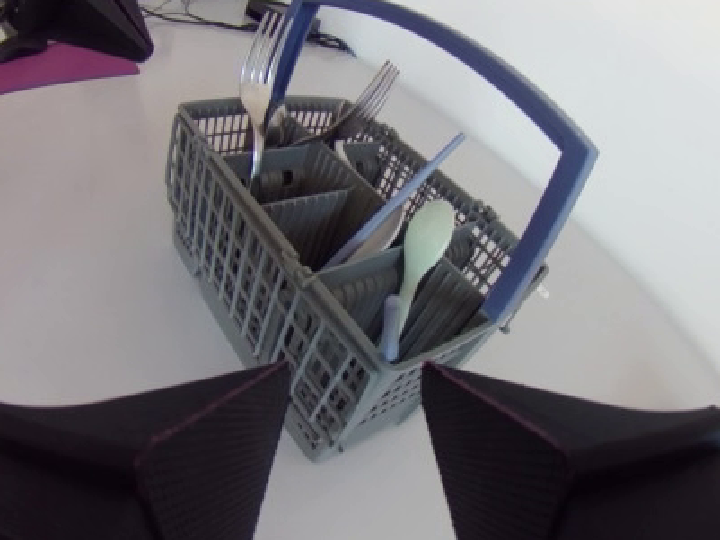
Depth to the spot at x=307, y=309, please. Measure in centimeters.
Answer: Depth: 16.6 centimetres.
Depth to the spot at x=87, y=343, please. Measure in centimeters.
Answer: Depth: 22.1 centimetres.
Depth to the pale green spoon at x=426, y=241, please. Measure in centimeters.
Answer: Depth: 19.8 centimetres.
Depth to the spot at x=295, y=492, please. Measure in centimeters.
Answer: Depth: 20.6 centimetres.
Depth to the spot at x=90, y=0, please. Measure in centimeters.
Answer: Depth: 13.8 centimetres.
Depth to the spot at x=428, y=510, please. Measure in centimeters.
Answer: Depth: 22.0 centimetres.
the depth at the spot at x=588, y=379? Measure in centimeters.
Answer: It's 35.6 centimetres away.
